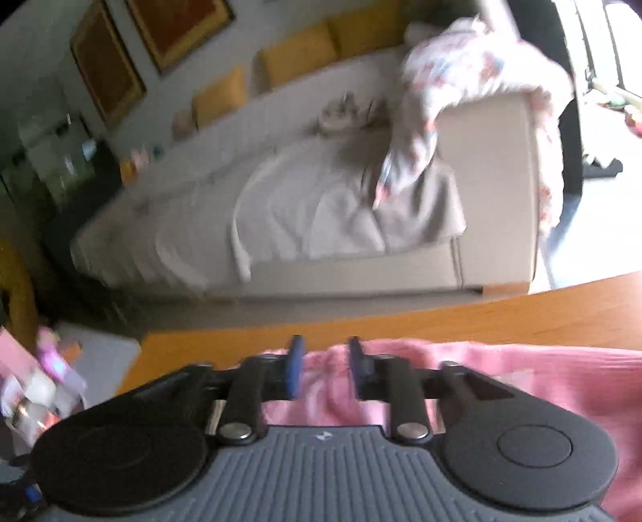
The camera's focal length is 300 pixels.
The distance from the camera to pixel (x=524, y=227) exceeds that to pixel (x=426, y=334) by 40 centimeters.
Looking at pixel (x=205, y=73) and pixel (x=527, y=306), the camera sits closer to pixel (x=527, y=306).
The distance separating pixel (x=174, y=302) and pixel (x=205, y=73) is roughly 133 centimeters.
